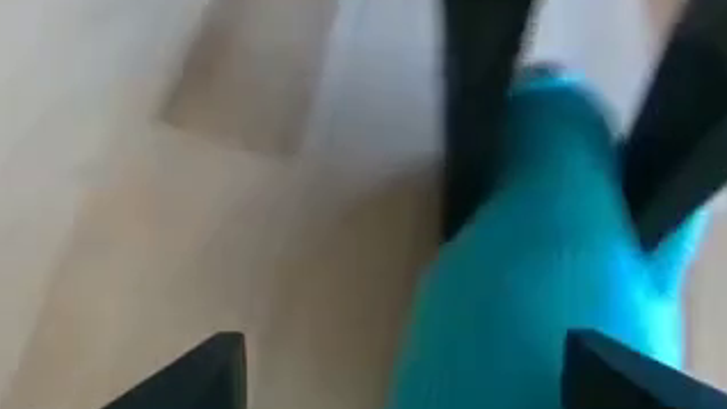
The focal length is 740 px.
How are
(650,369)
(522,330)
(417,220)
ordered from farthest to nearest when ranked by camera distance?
(417,220), (522,330), (650,369)

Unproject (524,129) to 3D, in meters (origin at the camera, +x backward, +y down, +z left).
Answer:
(-0.150, -0.015, -0.032)

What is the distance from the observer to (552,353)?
0.118 metres

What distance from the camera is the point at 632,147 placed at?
150 millimetres

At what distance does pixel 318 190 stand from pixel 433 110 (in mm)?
34

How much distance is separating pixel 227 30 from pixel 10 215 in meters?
0.060

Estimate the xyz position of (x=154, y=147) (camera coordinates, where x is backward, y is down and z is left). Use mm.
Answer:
(-146, -11, 42)

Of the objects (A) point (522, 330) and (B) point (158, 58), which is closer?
(A) point (522, 330)

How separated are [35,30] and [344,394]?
9.6 cm

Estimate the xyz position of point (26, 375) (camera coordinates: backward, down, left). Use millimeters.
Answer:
(-123, 29, 58)

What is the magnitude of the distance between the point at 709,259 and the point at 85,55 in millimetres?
142

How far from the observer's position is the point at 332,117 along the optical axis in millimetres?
159

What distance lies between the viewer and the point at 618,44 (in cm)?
18.7

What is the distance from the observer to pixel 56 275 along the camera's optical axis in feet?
0.431

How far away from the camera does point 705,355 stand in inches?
6.18

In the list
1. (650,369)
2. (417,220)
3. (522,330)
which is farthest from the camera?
(417,220)

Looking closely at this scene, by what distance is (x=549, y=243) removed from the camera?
0.132 m

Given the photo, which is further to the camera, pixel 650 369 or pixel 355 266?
pixel 355 266

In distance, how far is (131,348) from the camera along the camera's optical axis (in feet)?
0.424

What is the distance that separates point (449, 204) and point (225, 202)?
0.045 metres

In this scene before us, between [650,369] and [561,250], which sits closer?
[650,369]

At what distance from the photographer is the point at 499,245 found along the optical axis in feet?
0.440
